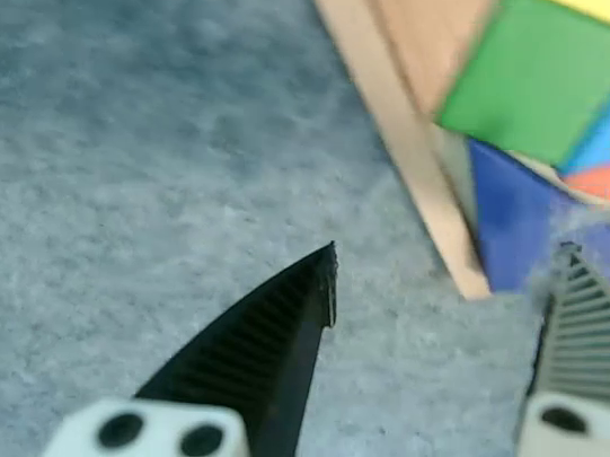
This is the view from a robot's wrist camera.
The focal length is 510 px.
**For grasp planning: is the width of the green square less than 17 mm?**
no

**For moving the blue triangle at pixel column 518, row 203 to the green square, state the direction in the image: up or down.**
up

